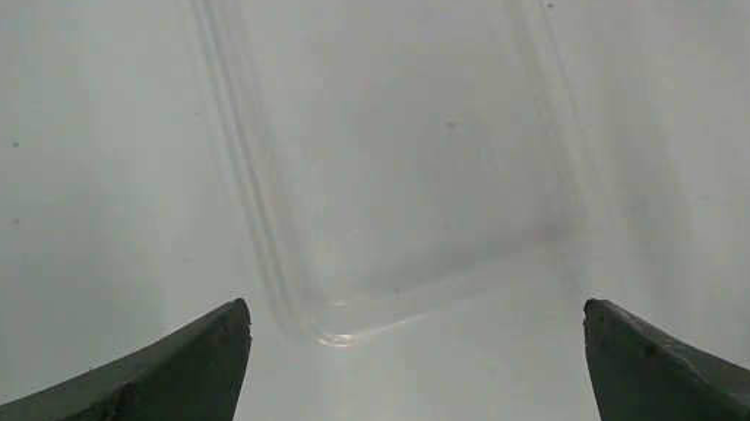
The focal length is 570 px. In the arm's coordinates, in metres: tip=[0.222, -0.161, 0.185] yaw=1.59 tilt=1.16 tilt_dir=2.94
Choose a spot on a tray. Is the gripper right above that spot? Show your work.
Tray: at (417, 309)
Going straight down, the gripper lands at: (266, 347)
Error right in the image ≈ 0.092 m
Error up in the image ≈ 0.025 m
Image right, in the arm's axes = (cos(yaw), sin(yaw)) = (cos(1.59), sin(1.59)) = (-0.019, 1.000)
Image up, in the arm's axes = (-sin(yaw), cos(yaw)) = (-1.000, -0.019)
Move = error right × image right + error up × image up = 0.092 × (-0.019, 1.000) + 0.025 × (-1.000, -0.019) = (-0.027, 0.092) m
Target = tip + move = (0.222, -0.161) + (-0.027, 0.092) = (0.195, -0.069) m
Length of the move = √((-0.027)² + 0.092²) = 0.096 m
Lined up (within 0.02 m)? 0.096 ≥ 0.02, so no
